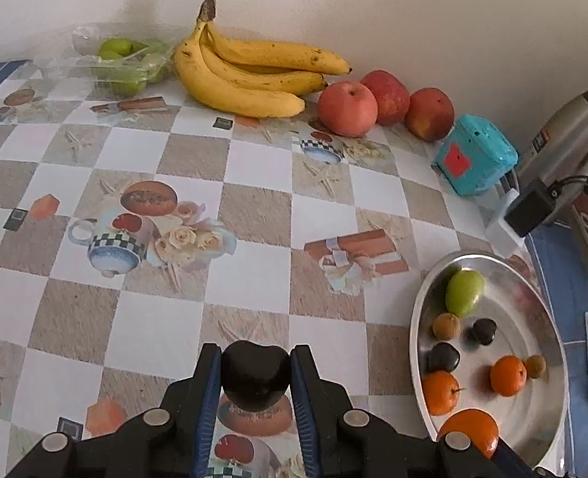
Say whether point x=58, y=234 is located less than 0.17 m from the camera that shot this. No
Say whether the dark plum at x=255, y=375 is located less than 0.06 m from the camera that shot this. No
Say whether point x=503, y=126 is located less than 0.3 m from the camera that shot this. No
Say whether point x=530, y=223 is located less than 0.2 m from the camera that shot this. No
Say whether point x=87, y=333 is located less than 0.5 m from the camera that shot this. Yes
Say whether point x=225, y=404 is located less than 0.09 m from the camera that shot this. No
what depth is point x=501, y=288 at 0.325 m
